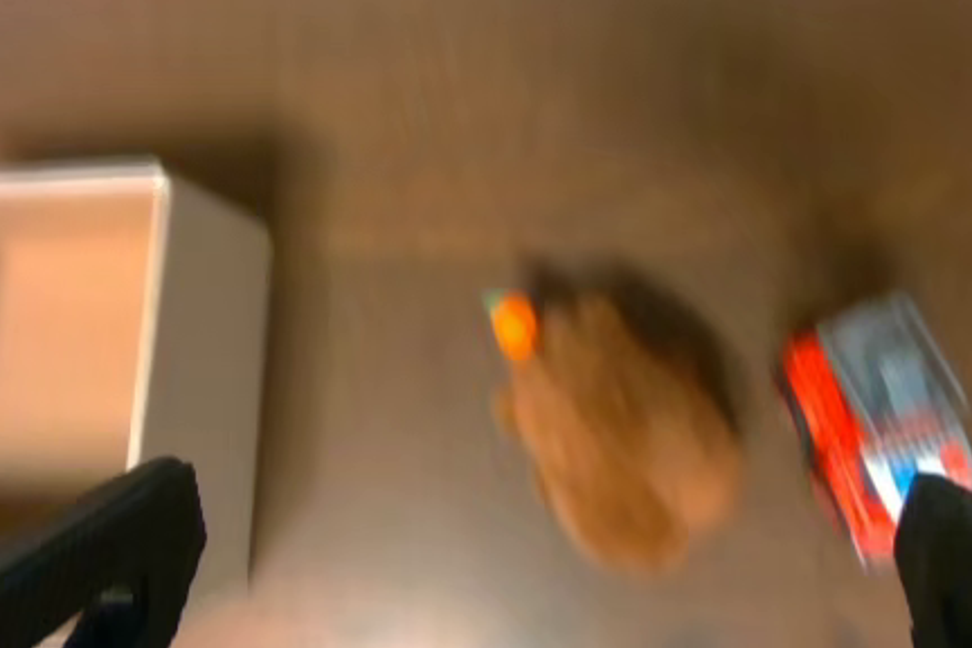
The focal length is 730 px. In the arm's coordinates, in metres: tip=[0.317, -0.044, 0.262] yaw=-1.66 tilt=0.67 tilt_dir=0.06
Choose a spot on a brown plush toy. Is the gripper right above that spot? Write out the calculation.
Brown plush toy: at (606, 408)
Where the gripper would land: (597, 462)
Gap right in the image ~ 0.004 m
Gap up in the image ~ 0.021 m
Image right, in the arm's axes = (cos(yaw), sin(yaw)) = (cos(-1.66), sin(-1.66)) = (-0.089, -0.996)
Image up, in the arm's axes = (-sin(yaw), cos(yaw)) = (0.996, -0.089)
Move = gap right * image right + gap up * image up = 0.004 * (-0.089, -0.996) + 0.021 * (0.996, -0.089) = (0.021, -0.006) m
Goal = tip + move = (0.317, -0.044) + (0.021, -0.006) = (0.338, -0.050) m
Distance to move = sqrt(0.021**2 + (-0.006)**2) = 0.022 m
Lined up (within 0.02 m)? 0.022 >= 0.02, so no
